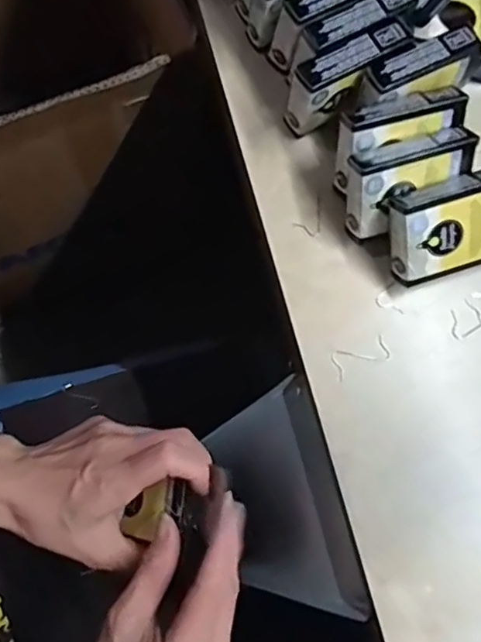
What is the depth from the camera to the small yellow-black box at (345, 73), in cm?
37.5
